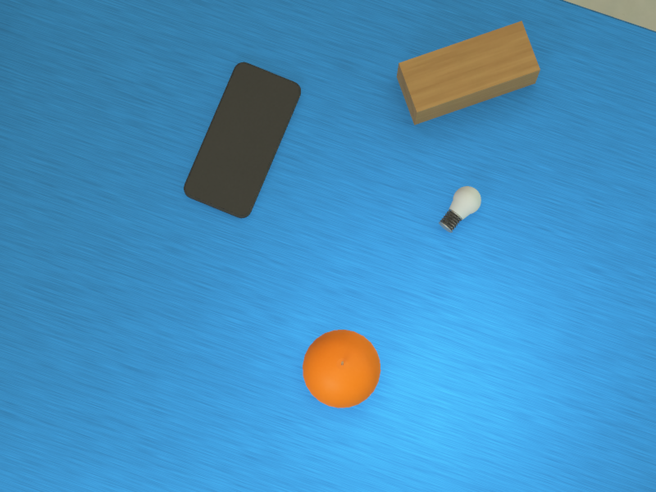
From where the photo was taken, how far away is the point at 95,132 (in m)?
2.75

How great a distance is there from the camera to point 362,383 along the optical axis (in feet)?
8.68

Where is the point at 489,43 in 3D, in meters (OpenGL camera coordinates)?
(0.157, 0.196, -2.707)

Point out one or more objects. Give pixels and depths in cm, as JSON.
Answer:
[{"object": "bulb", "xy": [461, 207], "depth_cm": 271.2}, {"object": "block", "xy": [467, 72], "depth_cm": 270.1}]

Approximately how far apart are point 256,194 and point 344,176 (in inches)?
3.51

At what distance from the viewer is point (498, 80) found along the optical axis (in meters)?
2.70

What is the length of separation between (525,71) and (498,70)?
2.6 centimetres

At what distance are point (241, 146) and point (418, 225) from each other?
190 millimetres

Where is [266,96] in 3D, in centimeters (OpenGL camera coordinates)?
(-6.1, 14.7, -274.5)

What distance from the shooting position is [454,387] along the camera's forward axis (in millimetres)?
2706

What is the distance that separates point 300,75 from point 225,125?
0.09 meters

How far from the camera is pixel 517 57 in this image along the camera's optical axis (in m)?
2.71

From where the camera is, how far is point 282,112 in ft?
9.00

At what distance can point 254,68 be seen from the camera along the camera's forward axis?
2.75 meters

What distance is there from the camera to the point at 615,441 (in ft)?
8.85
